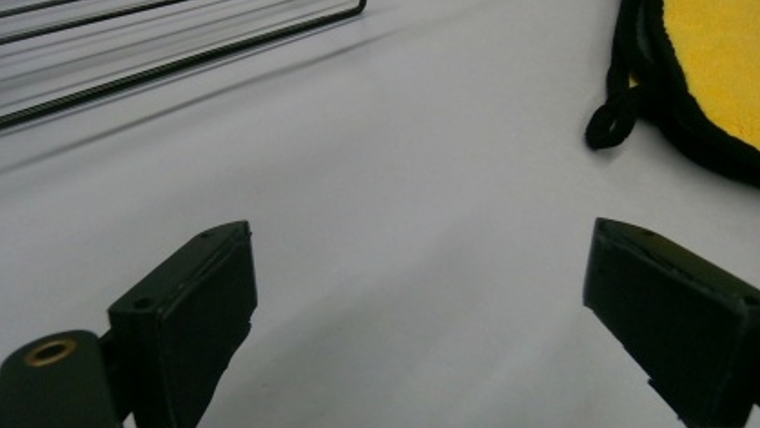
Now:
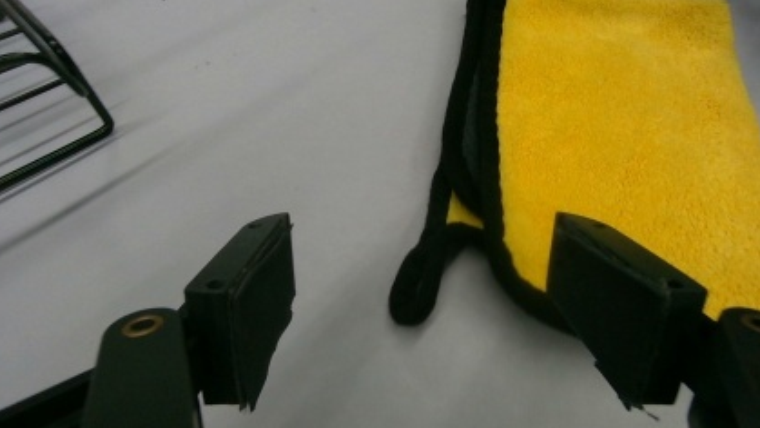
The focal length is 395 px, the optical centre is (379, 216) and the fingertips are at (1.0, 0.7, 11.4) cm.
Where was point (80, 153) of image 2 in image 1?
[336, 22]
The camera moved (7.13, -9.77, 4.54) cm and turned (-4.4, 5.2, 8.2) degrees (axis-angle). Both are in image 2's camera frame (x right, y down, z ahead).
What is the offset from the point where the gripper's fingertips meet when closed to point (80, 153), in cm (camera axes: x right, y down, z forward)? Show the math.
In image 1: (336, 22)
Lens distortion: small
Corrected for the turn = (336, 22) rotated by (4.4, -5.2, -8.2) degrees = (265, -10)
Parallax in x = 265 − 80 = 185 px
Pixels from centre = 265 − 379 = -114 px
Depth = (focal length × move right − pixels from centre × move ahead) / parallax = (395 × 7.13 − (-114) × 4.54) / 185 = (2816.35 − (-517.56)) / 185 = 3333.91 / 185 = 18.0 cm
Right of the camera ≈ -13.8 cm
Down from the camera ≈ -2.9 cm
Offset = (right, down, depth) − fingertips = (-13.8, -2.9, 18.0) − (1.0, 0.7, 11.4) = (-14.8, -3.6, 6.6) cm
Between the fingers? no
